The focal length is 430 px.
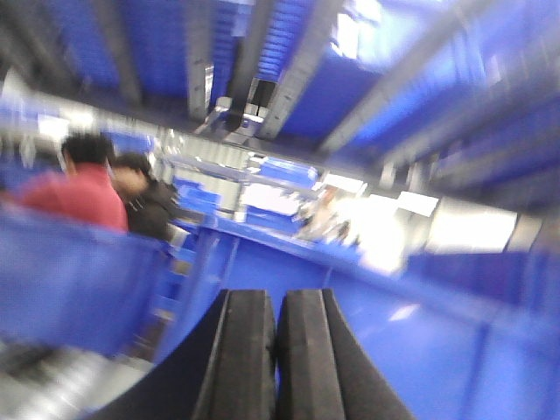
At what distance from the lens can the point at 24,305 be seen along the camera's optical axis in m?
0.655

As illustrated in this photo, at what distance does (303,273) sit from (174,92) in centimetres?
64.5

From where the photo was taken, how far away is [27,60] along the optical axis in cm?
88.6

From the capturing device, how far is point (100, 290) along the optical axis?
0.673 m

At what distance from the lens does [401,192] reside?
3.497ft

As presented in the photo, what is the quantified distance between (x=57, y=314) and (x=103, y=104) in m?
0.499

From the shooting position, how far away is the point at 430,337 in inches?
16.11

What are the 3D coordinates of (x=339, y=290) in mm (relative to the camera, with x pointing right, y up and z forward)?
(66, -93, 406)

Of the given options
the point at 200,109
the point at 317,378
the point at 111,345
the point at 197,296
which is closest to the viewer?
the point at 317,378

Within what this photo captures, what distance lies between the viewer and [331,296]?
0.360 feet

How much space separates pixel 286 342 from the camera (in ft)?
0.303

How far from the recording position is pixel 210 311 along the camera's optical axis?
0.103 meters

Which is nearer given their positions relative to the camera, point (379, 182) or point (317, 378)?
point (317, 378)

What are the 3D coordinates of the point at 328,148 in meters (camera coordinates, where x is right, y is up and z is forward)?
(0.138, 0.100, 1.012)

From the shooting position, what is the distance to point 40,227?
665 millimetres

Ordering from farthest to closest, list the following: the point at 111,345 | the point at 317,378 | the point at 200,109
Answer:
the point at 200,109 > the point at 111,345 > the point at 317,378

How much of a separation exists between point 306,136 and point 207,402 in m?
0.932

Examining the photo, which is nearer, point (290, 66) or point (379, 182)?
point (290, 66)

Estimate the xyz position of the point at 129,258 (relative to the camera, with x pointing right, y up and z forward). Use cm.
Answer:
(-22.2, -10.7, 68.7)

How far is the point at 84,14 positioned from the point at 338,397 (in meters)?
0.797

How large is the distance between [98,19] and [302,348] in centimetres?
75.9

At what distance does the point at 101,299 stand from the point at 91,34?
46.5 cm
